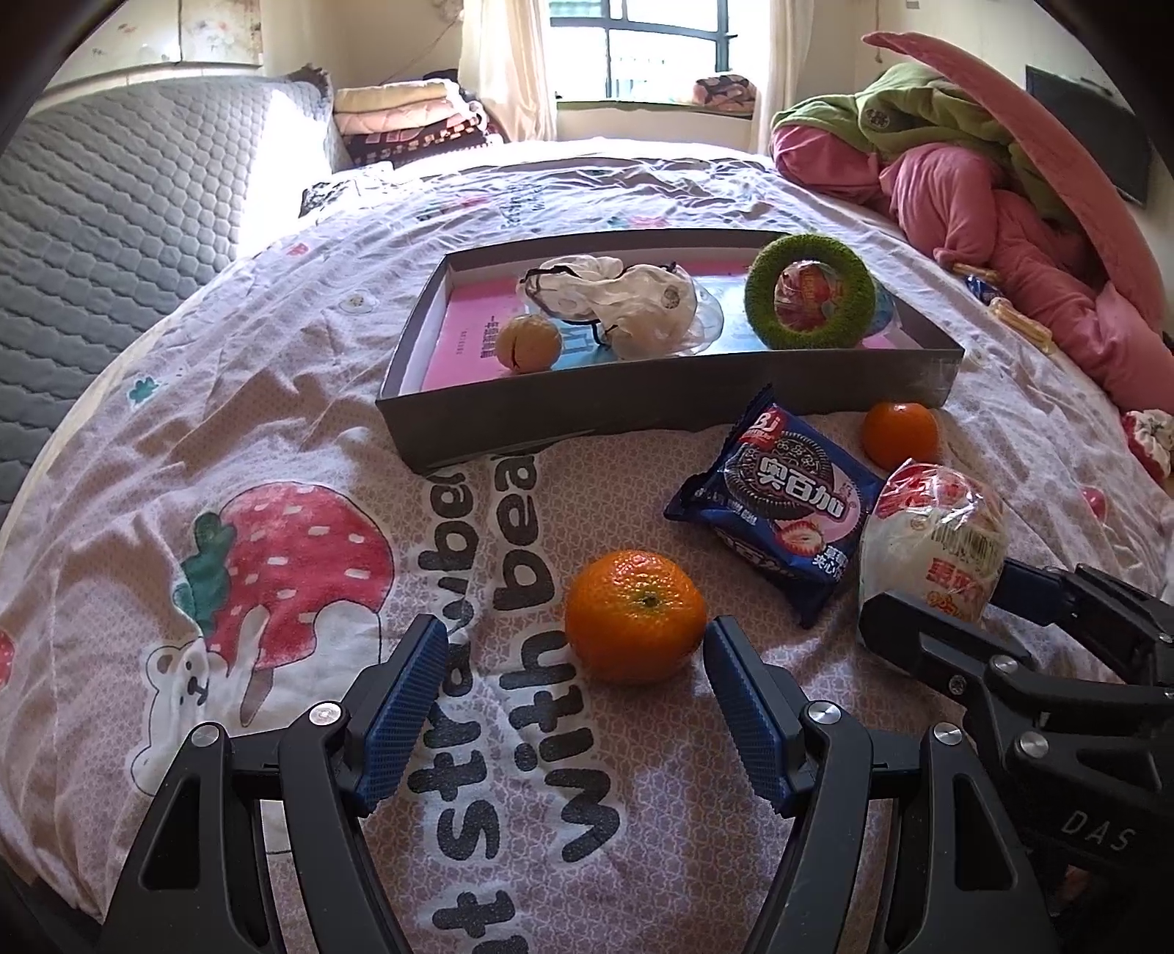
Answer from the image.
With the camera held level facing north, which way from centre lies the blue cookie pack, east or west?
east

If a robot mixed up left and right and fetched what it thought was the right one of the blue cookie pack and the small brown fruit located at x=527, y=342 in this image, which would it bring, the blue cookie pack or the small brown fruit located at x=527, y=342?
the small brown fruit

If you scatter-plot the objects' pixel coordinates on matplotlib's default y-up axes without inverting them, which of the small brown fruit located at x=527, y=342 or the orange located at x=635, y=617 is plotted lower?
the small brown fruit

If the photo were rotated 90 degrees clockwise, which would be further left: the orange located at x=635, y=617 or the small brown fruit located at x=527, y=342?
the orange

